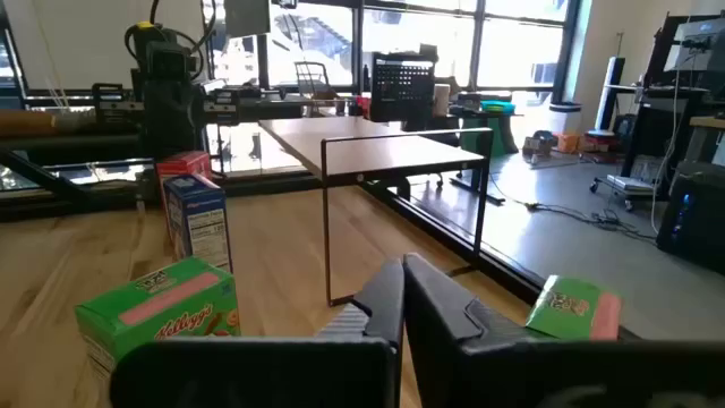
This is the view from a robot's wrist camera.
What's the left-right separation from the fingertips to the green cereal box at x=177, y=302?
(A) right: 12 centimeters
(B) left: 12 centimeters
B
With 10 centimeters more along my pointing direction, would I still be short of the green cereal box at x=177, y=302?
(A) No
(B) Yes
A
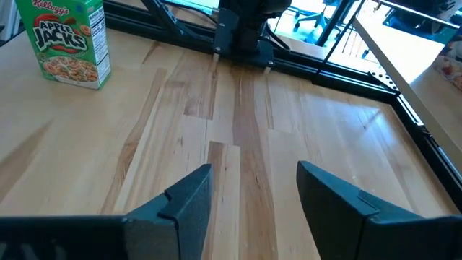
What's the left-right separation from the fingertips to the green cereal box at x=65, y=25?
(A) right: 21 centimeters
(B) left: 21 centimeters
B
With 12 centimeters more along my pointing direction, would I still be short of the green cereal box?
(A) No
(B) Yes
B
